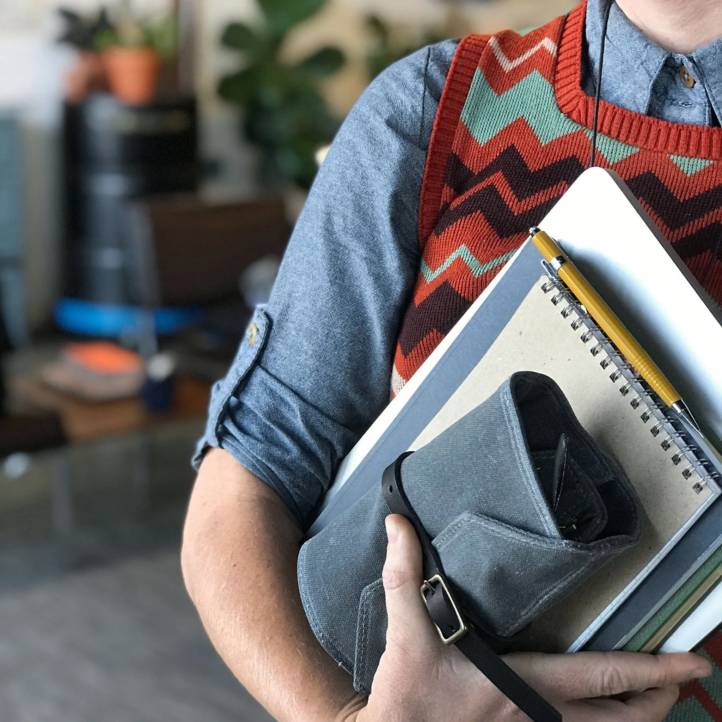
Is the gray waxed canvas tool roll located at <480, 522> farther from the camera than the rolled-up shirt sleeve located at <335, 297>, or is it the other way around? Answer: rolled-up shirt sleeve
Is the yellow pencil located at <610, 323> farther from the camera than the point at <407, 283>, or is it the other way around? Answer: point at <407, 283>
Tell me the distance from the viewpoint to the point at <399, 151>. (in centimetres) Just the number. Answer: 83.4
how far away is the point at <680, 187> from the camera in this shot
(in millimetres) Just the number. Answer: 796
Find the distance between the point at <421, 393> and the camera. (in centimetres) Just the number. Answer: 83.4
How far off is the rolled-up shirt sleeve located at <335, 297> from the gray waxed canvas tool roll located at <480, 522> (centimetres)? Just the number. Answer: 19.5
